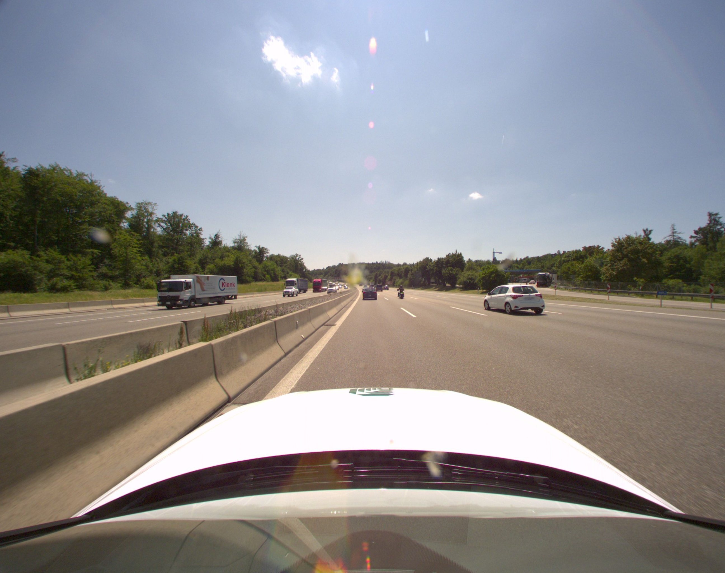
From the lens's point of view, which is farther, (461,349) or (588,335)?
(588,335)

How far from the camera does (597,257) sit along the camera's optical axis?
2116 inches

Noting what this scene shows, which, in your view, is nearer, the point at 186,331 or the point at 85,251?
the point at 186,331

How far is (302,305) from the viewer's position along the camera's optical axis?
14.2 metres

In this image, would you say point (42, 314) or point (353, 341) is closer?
point (353, 341)

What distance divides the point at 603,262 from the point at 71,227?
371 ft

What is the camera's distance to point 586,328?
883 centimetres

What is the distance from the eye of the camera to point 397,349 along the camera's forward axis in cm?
662

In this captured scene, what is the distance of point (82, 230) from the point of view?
61.7 meters

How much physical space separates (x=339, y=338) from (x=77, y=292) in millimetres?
52342

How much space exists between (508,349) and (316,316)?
689cm

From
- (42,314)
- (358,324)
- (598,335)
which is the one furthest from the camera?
(42,314)

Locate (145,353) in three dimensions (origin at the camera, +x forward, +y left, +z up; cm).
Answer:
(480, 392, -120)

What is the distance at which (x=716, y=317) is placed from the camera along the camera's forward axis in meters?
10.5

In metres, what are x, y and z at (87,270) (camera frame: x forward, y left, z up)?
(45.82, 47.24, 2.48)

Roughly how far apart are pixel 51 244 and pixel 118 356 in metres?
82.9

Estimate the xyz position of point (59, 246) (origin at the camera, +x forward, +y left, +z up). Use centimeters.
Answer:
(5681, 6459, 800)

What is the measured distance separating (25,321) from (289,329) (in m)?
20.8

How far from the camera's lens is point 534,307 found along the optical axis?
1198 centimetres

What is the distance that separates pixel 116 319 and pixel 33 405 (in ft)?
61.2

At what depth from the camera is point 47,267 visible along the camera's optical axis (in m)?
38.3

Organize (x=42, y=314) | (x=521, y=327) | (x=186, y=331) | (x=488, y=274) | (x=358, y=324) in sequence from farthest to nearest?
(x=488, y=274), (x=42, y=314), (x=358, y=324), (x=521, y=327), (x=186, y=331)

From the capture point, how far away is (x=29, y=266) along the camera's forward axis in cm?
3651
